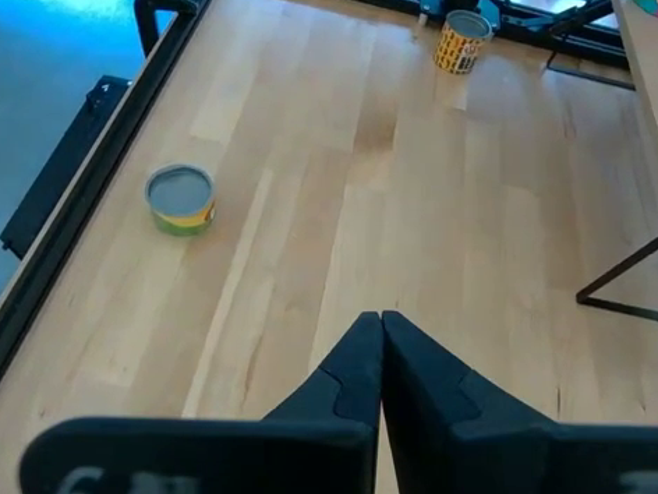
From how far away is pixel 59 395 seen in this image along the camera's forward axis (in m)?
0.36

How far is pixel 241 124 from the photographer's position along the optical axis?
1.774 ft

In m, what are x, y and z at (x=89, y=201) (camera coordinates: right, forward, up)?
(-0.237, 0.448, 0.045)

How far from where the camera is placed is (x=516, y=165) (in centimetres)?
57.4

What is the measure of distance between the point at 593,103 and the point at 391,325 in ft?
2.38

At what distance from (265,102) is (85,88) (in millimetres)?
1431

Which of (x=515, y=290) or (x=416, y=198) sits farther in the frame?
(x=416, y=198)

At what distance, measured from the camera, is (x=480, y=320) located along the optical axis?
1.484ft

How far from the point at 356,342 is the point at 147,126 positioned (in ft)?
1.66

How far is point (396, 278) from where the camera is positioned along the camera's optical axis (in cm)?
46.3

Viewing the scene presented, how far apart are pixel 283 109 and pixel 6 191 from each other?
4.136 ft

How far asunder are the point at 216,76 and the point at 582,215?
48.8cm

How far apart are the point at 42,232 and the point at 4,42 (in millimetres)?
1809

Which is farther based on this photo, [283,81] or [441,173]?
[283,81]

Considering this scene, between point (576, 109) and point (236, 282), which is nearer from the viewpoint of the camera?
point (236, 282)

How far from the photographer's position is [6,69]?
5.465 feet

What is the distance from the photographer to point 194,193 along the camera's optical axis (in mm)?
447

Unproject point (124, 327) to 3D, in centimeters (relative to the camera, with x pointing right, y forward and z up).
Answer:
(-18.0, 39.7, -7.1)

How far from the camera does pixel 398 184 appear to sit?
0.53 meters

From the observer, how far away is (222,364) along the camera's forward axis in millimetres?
393

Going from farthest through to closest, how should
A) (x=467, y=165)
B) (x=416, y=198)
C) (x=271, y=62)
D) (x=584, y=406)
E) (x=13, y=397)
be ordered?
(x=271, y=62) > (x=467, y=165) > (x=416, y=198) > (x=584, y=406) > (x=13, y=397)

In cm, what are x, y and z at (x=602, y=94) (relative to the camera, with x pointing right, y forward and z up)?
(42.0, 68.4, 23.4)

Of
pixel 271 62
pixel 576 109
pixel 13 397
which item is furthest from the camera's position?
pixel 576 109
